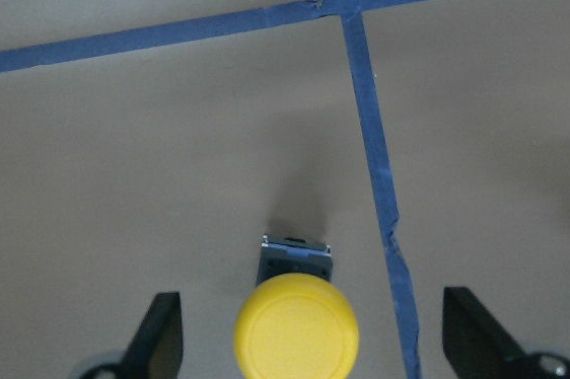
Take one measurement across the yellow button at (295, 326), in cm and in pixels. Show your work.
Physical size ≈ 4.3 cm
Edges: (235, 326), (357, 326)
Size in the image = 357 − 235 = 122 px
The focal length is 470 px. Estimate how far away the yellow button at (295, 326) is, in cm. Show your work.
Distance from the camera = focal length × physical size / size in the image = 470 × 4.3 / 122 = 16.6 cm
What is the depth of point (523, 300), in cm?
21.9
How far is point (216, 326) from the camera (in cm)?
22.0
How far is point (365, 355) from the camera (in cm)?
21.9
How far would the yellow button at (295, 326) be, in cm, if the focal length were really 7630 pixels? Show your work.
Distance from the camera = focal length × physical size / size in the image = 7630 × 4.3 / 122 = 268.9 cm
